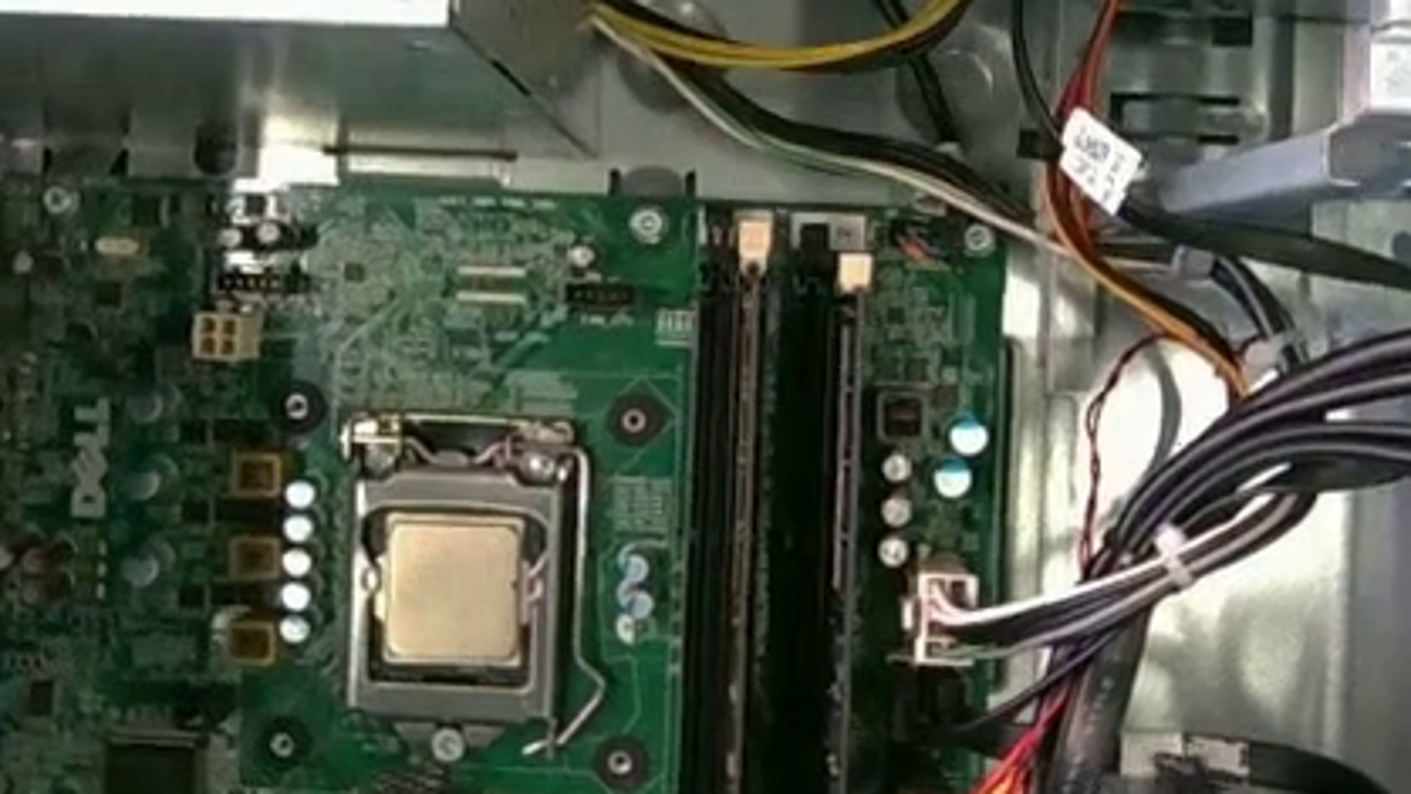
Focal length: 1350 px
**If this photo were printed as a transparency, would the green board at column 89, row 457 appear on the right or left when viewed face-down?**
Right.

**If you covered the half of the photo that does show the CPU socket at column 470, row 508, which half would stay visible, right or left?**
Right.

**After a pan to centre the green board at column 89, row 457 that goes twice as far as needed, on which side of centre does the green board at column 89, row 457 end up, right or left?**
Right.

